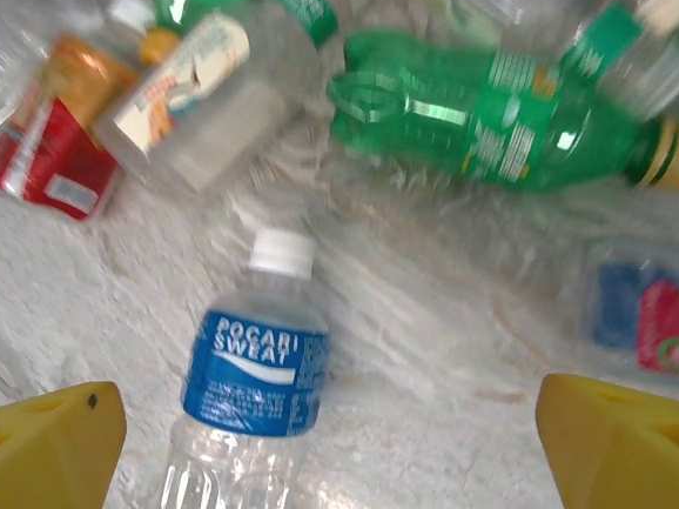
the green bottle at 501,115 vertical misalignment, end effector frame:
3.3 cm up.
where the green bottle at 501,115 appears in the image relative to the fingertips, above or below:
Above.
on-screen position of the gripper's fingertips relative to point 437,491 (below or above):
Above.
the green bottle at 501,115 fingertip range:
14.4 cm.
